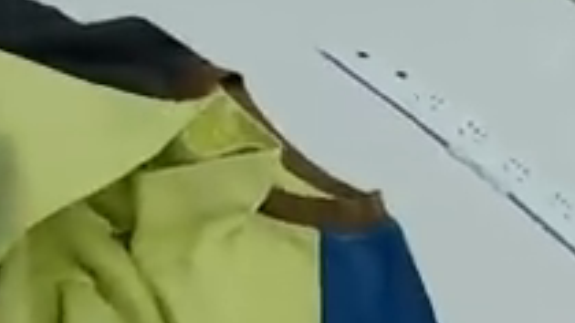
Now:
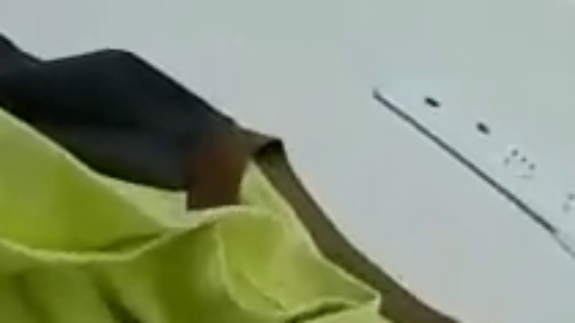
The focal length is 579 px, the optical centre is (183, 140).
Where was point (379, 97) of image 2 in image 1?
[321, 51]
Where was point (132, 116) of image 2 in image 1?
[141, 55]
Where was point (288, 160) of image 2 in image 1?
[244, 85]
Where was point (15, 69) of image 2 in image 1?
[61, 31]
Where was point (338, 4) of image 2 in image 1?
out of view
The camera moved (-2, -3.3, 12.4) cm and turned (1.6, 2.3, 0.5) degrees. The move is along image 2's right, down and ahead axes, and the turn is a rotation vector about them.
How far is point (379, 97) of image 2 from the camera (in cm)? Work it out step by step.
In image 1: (321, 51)
Lens distortion: too large to triangulate
Depth: about 29.9 cm
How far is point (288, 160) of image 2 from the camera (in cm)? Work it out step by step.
In image 1: (244, 85)
Lens distortion: small
Without the rotation = (244, 85) rotated by (-1.6, -2.3, -0.5) degrees = (220, 101)
Disparity in x = 220 - 288 = -68 px
Pixels from centre = 220 - 183 = 37 px
Depth = (focal length * move right - pixels from centre * move ahead) / disparity = (579 * (-2) - 37 * 12.4) / (-68) = (-1158 - 458.8) / (-68) = -1616.8 / (-68) = 23.8 cm
